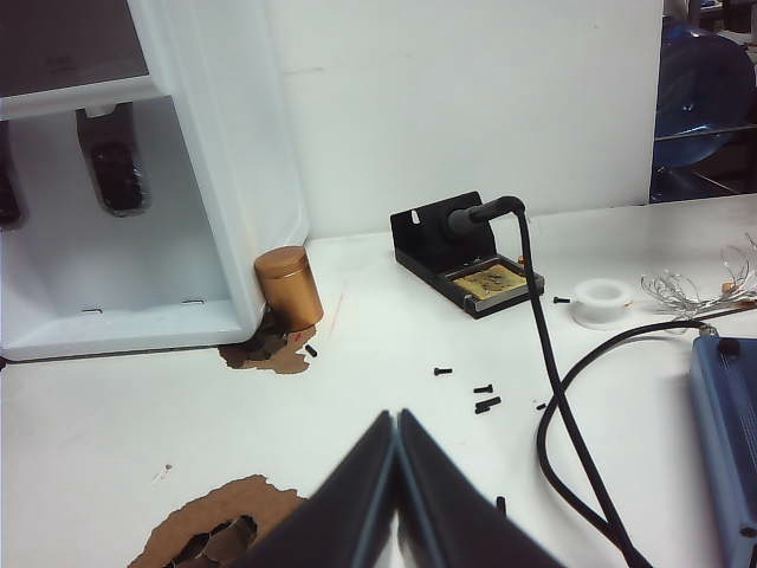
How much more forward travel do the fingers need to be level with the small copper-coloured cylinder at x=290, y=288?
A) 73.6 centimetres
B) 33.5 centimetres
B) 33.5 centimetres

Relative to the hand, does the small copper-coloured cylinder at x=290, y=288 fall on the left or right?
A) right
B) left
B) left

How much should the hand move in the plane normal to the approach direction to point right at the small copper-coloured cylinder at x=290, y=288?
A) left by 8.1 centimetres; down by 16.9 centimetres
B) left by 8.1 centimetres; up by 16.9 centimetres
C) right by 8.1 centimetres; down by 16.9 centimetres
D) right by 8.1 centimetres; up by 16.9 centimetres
A) left by 8.1 centimetres; down by 16.9 centimetres

